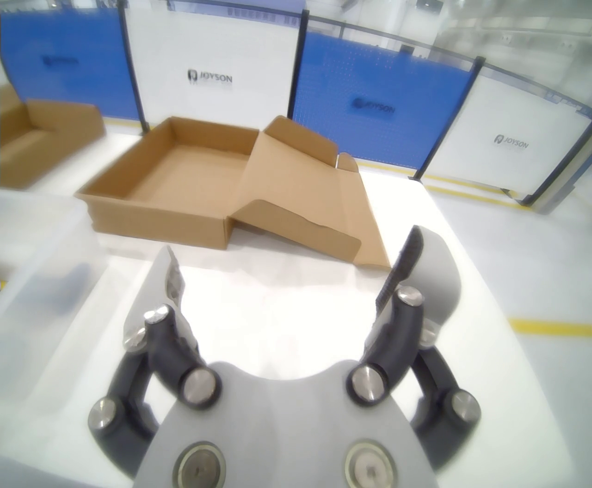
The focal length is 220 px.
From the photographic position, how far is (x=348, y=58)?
5.879 feet

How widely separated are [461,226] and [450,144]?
0.913m

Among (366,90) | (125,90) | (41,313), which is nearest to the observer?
(41,313)

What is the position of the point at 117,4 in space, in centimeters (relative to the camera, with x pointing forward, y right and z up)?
(162.4, -140.2, 192.5)

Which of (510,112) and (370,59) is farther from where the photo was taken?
(510,112)

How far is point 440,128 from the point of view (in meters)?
2.136

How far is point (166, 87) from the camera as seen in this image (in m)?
2.053

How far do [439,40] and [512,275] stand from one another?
6.596 feet

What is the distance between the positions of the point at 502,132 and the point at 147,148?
3.122m

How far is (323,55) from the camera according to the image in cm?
179.2

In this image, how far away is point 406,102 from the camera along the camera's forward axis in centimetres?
199.1

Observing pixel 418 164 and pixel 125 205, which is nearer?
pixel 125 205

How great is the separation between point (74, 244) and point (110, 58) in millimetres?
2738

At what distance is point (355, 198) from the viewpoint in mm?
487

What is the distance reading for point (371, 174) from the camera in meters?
0.582

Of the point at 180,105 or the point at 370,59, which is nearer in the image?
the point at 370,59

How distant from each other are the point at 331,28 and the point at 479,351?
2293mm

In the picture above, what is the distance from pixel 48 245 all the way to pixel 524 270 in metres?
2.725

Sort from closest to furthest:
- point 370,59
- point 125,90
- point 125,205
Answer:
1. point 125,205
2. point 370,59
3. point 125,90

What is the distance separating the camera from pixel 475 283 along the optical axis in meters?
0.369

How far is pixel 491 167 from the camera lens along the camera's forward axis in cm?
237.6

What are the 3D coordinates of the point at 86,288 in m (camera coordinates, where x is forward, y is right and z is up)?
(0.261, -0.243, -0.062)

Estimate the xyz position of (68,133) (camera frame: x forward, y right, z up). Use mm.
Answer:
(442, -463, 221)
